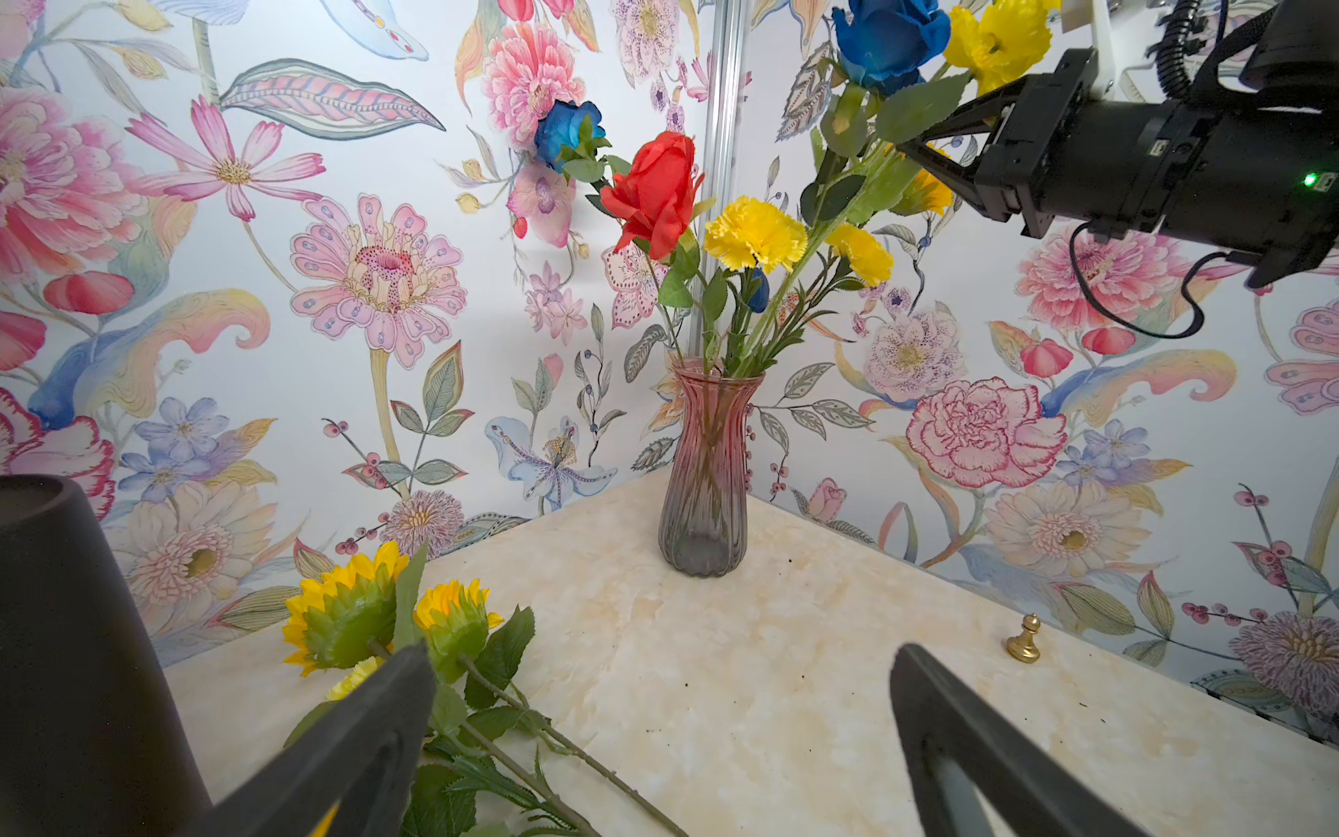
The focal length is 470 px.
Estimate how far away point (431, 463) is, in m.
0.519
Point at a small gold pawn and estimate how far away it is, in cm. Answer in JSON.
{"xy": [1020, 643], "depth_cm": 44.2}
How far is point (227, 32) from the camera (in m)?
0.338
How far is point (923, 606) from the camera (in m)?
0.501
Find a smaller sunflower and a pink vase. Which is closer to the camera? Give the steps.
Smaller sunflower: pixel (341, 612), depth ≈ 30.9 cm
Pink vase: pixel (704, 518), depth ≈ 50.3 cm
Comparison: 30.9 < 50.3
Closer to the camera: smaller sunflower
